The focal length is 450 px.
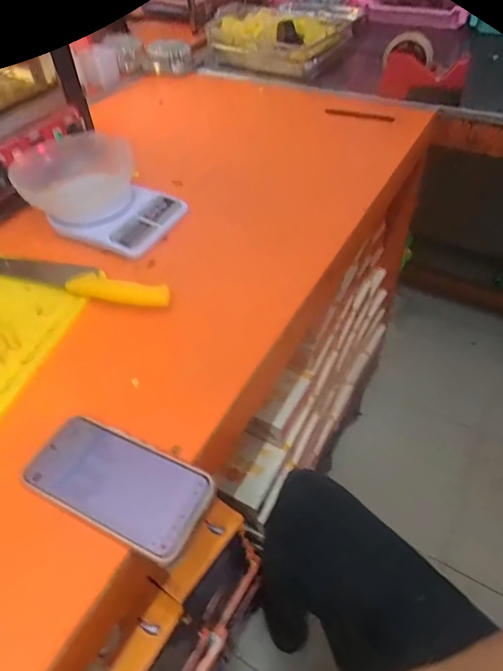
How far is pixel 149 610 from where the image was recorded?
1.650ft

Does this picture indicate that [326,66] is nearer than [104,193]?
No

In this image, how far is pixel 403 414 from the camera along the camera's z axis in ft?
4.915

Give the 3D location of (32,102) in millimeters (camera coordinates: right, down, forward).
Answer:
(-351, -374, 730)

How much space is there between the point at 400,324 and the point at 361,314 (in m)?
0.570

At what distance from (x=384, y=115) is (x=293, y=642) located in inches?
43.27

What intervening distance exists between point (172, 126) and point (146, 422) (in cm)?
60.0

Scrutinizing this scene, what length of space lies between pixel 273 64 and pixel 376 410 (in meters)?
1.039

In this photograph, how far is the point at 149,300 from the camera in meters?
0.546

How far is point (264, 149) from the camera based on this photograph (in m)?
0.739

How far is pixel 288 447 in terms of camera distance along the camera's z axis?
2.587ft

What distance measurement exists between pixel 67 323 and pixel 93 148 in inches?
13.44

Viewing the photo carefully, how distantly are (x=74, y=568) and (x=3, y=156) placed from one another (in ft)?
1.891

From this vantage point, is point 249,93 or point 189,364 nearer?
point 189,364

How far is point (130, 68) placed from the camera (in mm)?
1100

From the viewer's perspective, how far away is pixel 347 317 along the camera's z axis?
919 millimetres

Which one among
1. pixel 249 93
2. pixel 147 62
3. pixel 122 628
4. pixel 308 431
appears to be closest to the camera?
pixel 122 628

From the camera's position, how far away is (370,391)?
146.7cm

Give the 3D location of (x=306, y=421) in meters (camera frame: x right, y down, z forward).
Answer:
(0.101, 0.160, 0.842)

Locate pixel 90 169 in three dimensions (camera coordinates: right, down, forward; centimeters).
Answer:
(-24.8, -25.5, 69.9)

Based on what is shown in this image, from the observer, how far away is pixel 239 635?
963 millimetres

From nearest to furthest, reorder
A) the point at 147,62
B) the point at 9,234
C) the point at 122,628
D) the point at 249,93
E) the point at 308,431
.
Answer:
the point at 122,628 < the point at 9,234 < the point at 308,431 < the point at 249,93 < the point at 147,62

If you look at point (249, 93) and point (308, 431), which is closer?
point (308, 431)
